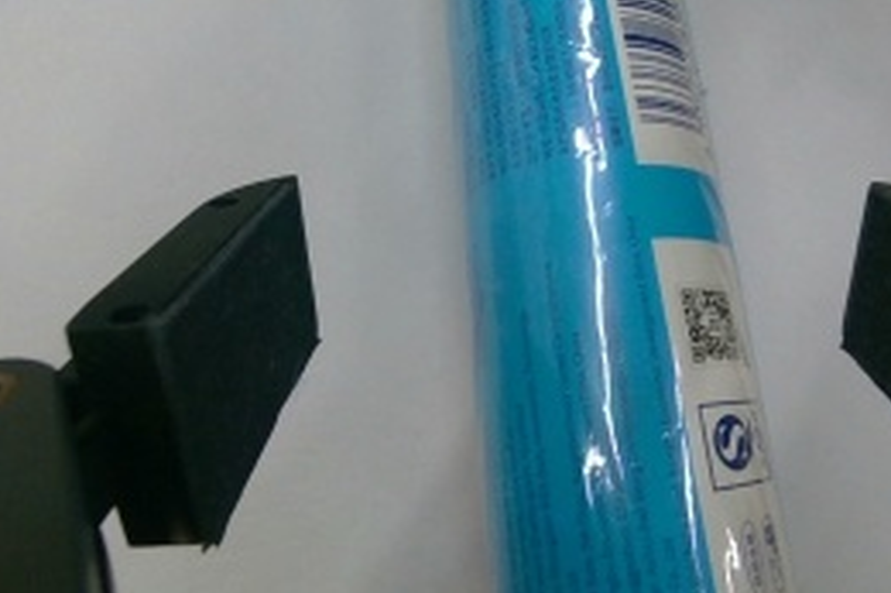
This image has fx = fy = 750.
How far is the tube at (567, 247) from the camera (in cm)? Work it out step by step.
True size ≈ 5.1 cm
Endpoints: (476, 255), (728, 234)
Size in the image = √((728 − 476)² + (255 − 234)²) = 253 px
Depth = focal length × true size / size in the image = 750 × 5.1 / 253 = 15.1 cm
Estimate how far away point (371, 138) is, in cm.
20.7
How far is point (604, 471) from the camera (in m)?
0.128
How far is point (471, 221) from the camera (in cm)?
16.2
